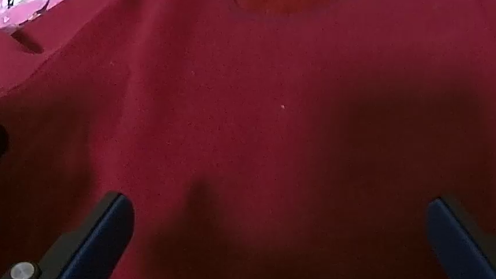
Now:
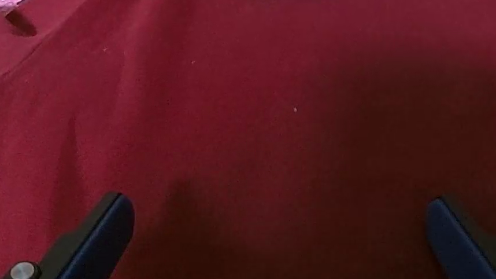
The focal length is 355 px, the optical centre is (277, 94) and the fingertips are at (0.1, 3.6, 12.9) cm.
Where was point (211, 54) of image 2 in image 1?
[208, 65]
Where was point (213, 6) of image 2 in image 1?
[208, 23]
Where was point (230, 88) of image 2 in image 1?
[227, 94]
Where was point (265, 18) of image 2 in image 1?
[254, 32]
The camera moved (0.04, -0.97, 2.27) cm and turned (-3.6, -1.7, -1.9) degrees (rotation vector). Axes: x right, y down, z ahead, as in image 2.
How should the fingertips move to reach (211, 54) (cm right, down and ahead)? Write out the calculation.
Same point in image 1: (208, 65)
Lens distortion: small
Corrected for the turn = (208, 65) rotated by (3.6, 1.7, 1.9) degrees = (220, 41)
Shift in y = 41 - 54 = -13 px
Pixels from centre = 41 - 94 = -53 px
Depth = (focal length · move down - pixels from centre · move ahead) / shift = (355 · (-0.97) - (-53) · 2.27) / (-13) = (-344.35 - (-120.31)) / (-13) = -224.04 / (-13) = 17.2 cm
Right of the camera = (x - centre x) · depth / focal length = (211 - 277) · 17.2 / 355 = -3.2 cm
Down from the camera = (y - centre y) · depth / focal length = (54 - 94) · 17.2 / 355 = -1.9 cm
Offset = (right, down, depth) - fingertips = (-3.2, -1.9, 17.2) - (0.1, 3.6, 12.9) = (-3.3, -5.5, 4.3) cm
Between the fingers? no
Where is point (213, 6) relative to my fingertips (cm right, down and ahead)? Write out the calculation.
Same point in image 1: (208, 23)
Lens distortion: small
Corrected for the turn = (208, 23) rotated by (3.6, 1.7, 1.9) degrees = (221, -2)
Shift in x = 221 - 213 = 8 px, too small to triangulate
Depth ≈ 19.0 cm
Right of the camera = (x - centre x) · depth / focal length = (213 - 277) · 19.0 / 355 = -3.4 cm
Down from the camera = (y - centre y) · depth / focal length = (6 - 94) · 19.0 / 355 = -4.7 cm
Offset = (right, down, depth) - fingertips = (-3.4, -4.7, 19.0) - (0.1, 3.6, 12.9) = (-3.5, -8.3, 6.1) cm
Between the fingers? no
